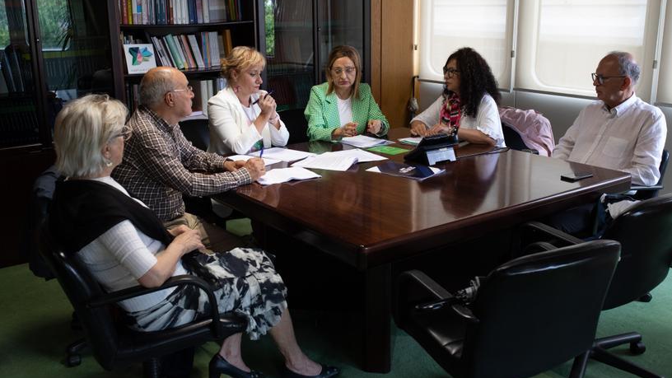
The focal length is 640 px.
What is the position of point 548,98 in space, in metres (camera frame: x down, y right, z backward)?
(-0.64, 1.50, -4.54)

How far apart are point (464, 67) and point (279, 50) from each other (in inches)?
65.0

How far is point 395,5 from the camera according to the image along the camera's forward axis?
16.9 feet

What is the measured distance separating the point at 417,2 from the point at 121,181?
3598mm

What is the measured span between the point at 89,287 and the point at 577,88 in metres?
3.57

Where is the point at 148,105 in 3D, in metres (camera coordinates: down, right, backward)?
(-0.34, -0.76, -2.61)

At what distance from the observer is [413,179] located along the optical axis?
2668mm

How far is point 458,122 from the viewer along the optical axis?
3.63 meters

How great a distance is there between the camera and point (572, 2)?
428 cm

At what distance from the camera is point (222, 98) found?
338 cm

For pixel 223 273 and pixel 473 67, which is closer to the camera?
pixel 223 273

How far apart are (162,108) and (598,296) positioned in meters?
1.77

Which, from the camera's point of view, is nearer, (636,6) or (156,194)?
(156,194)

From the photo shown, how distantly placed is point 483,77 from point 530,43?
4.16ft

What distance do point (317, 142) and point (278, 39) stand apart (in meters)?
1.45

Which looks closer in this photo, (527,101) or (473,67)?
(473,67)

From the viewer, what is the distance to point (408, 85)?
5.42 m

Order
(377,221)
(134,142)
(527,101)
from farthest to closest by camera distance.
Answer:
1. (527,101)
2. (134,142)
3. (377,221)

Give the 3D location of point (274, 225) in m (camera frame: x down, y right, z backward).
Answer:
(0.13, -0.22, -2.30)

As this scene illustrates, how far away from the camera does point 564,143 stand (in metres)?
3.49

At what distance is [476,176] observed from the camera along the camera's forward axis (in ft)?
8.87

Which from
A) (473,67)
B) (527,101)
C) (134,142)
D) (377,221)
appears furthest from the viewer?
(527,101)

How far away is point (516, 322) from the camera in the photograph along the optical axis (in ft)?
5.54
